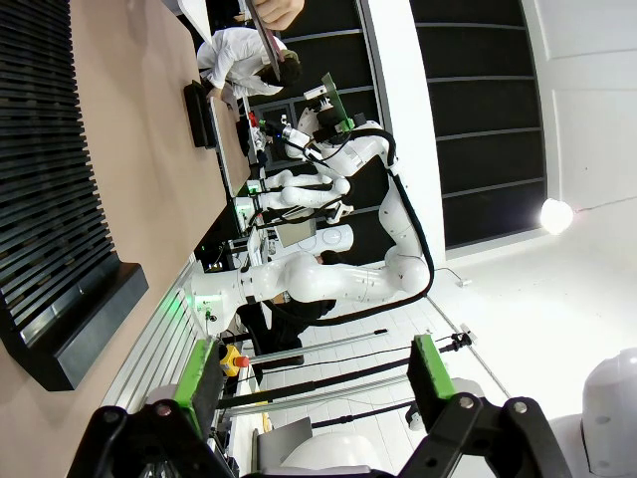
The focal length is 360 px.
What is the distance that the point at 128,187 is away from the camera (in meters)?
0.440

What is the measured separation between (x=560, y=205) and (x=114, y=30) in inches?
135.67

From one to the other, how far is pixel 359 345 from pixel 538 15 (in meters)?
5.635

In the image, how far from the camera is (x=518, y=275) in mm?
4748

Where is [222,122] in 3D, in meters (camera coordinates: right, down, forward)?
(-0.567, -0.719, 2.006)

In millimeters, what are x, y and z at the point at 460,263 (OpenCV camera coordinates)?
(2245, 300, 5402)

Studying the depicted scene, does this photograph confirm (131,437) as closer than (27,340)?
Yes

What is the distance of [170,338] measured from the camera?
798 mm

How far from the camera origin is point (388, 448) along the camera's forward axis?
8.746 feet

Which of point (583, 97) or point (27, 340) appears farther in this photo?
point (583, 97)

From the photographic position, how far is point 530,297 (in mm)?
4213

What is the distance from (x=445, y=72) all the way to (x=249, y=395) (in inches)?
207.79

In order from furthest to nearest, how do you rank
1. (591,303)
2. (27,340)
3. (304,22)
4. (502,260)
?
(502,260), (304,22), (591,303), (27,340)

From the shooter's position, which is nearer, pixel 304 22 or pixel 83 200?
pixel 83 200

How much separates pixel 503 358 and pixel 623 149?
327.9cm

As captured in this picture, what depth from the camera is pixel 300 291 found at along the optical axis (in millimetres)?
1020

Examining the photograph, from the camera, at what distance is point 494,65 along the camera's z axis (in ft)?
15.337

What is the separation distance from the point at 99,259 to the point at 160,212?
10.55 inches

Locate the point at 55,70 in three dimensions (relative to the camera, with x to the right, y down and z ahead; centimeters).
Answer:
(-24.2, -16.0, 24.0)

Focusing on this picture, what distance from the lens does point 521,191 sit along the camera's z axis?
5.448 metres

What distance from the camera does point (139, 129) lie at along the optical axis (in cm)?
50.3

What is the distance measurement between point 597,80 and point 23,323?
574.1 cm

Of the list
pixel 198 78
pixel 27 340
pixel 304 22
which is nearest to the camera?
pixel 27 340
